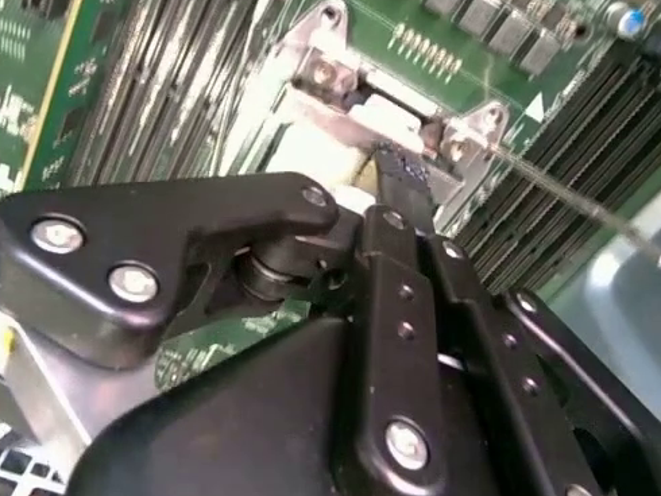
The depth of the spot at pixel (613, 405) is 9.7 cm.
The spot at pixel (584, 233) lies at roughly 17.7 cm from the camera.
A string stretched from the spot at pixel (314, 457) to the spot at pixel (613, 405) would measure 6.3 cm.
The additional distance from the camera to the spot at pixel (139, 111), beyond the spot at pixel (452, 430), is 7.8 cm.
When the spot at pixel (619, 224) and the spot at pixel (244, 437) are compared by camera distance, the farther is the spot at pixel (619, 224).
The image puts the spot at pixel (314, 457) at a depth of 6.4 cm.
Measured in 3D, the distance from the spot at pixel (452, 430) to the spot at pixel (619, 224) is 13.0 cm.
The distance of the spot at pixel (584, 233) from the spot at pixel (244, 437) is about 15.2 cm.
